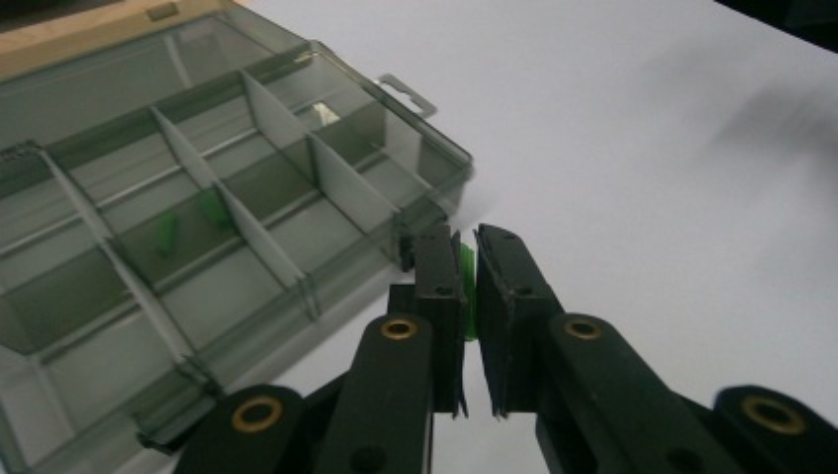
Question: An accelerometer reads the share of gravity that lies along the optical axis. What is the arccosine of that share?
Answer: around 35°

